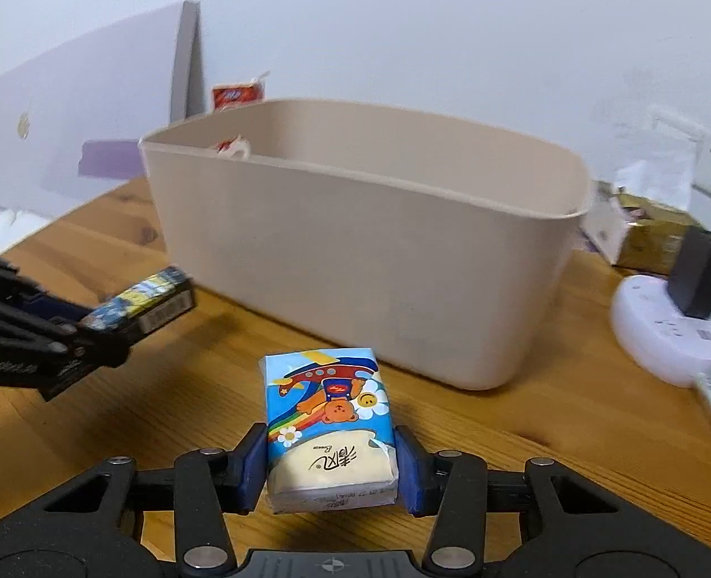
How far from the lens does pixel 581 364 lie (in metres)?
0.257

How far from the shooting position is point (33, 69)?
836mm

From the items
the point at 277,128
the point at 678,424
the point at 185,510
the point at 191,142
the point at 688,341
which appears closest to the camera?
the point at 185,510

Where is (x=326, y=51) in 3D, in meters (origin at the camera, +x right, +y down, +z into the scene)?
(-0.042, -0.392, 0.610)

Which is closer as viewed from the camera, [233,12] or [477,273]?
[477,273]

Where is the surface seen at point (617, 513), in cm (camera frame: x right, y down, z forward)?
(5.1, 4.0, 6.0)

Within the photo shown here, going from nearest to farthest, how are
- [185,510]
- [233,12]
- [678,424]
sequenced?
[185,510]
[678,424]
[233,12]

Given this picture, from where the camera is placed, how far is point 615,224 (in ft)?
1.236

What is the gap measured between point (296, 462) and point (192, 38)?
82.9cm

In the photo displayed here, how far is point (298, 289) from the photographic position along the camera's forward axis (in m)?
0.235

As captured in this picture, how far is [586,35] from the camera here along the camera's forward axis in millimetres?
431

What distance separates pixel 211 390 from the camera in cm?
22.6

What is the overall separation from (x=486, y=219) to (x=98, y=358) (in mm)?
187

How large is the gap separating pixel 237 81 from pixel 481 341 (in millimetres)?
715

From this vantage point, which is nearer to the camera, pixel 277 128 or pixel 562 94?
pixel 277 128

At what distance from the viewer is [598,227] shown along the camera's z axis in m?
0.410

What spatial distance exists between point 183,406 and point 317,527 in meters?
0.103

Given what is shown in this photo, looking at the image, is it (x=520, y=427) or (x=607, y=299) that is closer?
(x=520, y=427)

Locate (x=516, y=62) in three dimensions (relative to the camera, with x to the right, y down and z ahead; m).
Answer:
(0.227, -0.324, 0.499)

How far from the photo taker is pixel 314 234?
0.206 meters

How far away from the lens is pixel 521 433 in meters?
0.208

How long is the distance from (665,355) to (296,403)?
0.870 ft

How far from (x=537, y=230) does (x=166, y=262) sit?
0.304 m
